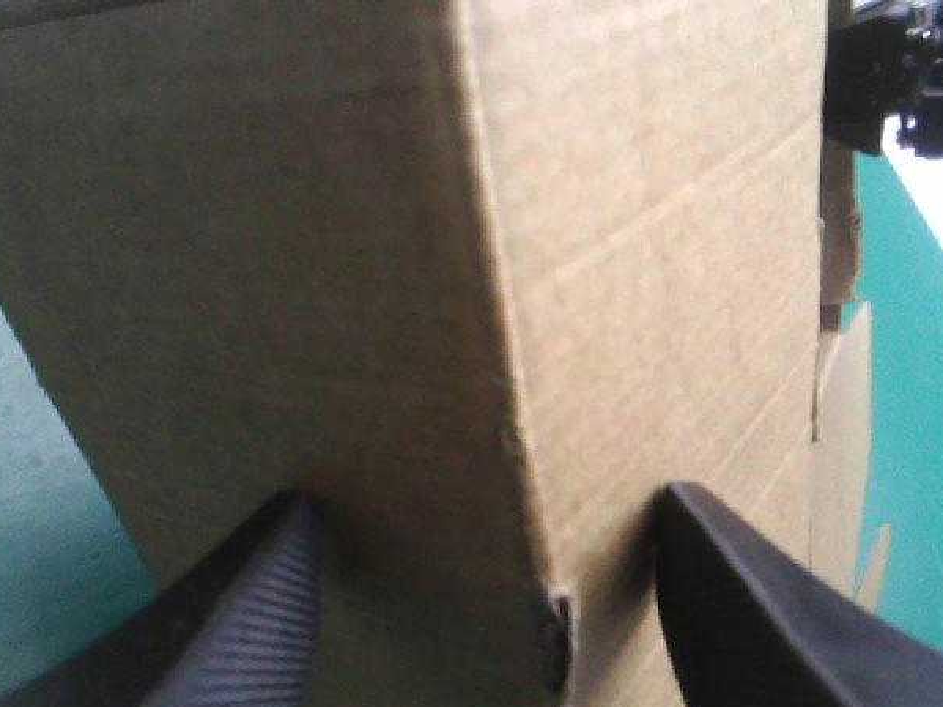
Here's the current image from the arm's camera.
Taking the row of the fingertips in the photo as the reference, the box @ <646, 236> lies above it.
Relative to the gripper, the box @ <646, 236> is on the right.
